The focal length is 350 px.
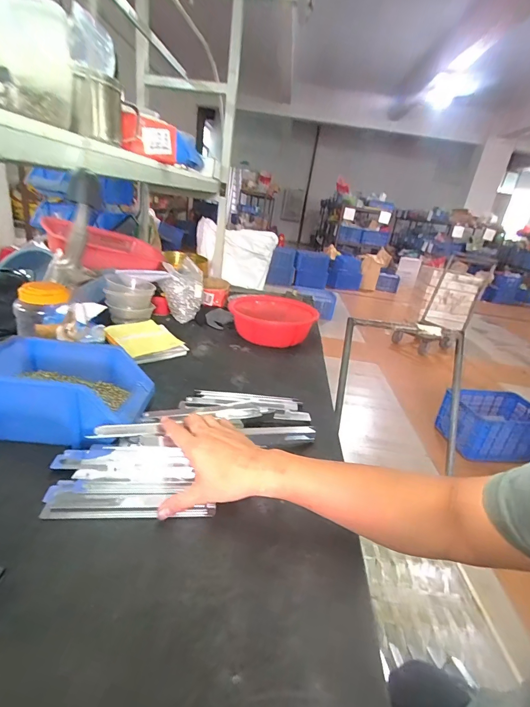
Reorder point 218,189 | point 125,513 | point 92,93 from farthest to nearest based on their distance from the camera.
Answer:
point 218,189
point 92,93
point 125,513

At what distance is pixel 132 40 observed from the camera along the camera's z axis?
101.6 centimetres

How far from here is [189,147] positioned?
3.345 ft

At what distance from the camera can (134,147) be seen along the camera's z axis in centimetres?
67.6

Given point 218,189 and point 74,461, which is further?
point 218,189

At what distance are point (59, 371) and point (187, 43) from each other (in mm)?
1064

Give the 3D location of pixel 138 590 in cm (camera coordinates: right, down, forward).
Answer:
(-13.1, 24.6, 36.0)

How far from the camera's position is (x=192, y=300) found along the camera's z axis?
3.500 feet

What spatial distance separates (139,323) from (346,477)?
0.722m

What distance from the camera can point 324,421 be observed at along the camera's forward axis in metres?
0.643

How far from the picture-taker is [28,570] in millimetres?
363

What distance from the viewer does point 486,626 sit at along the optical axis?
86.6cm

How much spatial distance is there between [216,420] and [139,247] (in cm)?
97.7

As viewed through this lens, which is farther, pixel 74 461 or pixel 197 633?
pixel 74 461

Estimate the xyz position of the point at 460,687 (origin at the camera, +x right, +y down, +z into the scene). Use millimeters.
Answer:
(226, 387, 402)

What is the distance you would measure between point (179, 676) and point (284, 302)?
3.021 ft

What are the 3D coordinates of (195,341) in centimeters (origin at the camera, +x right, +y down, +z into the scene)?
(-18.7, -3.3, 93.9)

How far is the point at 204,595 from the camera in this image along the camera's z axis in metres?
0.364

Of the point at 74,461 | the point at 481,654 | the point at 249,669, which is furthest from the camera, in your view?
the point at 481,654

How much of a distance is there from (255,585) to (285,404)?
33.2cm

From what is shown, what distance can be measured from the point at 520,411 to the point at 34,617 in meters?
2.253

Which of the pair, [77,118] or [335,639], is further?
[77,118]

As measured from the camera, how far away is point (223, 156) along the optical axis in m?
1.297
